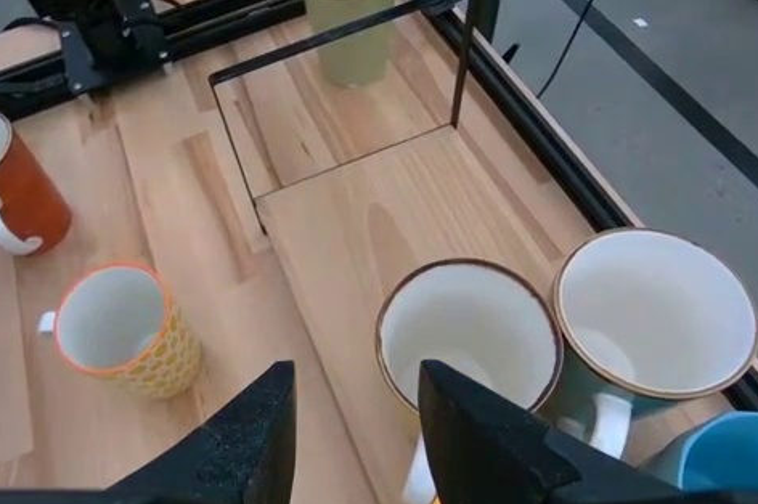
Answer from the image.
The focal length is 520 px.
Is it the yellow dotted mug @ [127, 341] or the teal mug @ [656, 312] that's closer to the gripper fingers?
teal mug
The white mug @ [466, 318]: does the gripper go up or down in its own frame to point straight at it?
down
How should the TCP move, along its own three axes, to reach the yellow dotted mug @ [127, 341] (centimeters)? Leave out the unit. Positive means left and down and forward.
[16.4, 13.3, 29.0]
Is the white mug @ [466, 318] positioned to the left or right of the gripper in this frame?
right
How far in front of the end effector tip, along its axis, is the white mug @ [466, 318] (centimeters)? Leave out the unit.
16.0
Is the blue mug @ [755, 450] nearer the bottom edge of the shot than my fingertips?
yes
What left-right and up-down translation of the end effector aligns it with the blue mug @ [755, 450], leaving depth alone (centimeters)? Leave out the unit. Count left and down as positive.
[-22.5, 12.0]
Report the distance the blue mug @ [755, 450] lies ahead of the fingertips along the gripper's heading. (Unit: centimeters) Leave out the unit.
13.2
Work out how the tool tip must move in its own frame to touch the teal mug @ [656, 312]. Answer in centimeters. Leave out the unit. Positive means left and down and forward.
[-16.4, 4.7, 14.8]
